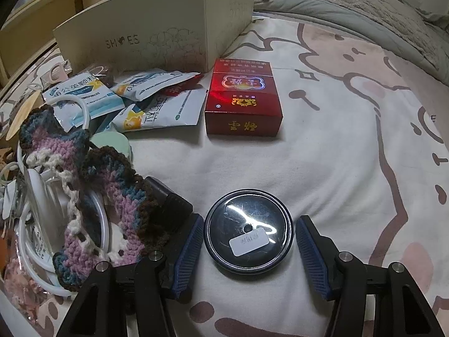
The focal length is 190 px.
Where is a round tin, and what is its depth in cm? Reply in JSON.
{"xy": [244, 210], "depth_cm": 10.0}
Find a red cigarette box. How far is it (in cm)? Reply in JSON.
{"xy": [243, 105], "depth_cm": 13.1}
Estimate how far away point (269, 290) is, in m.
0.086
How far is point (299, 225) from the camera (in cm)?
10.1
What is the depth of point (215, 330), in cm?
7.1
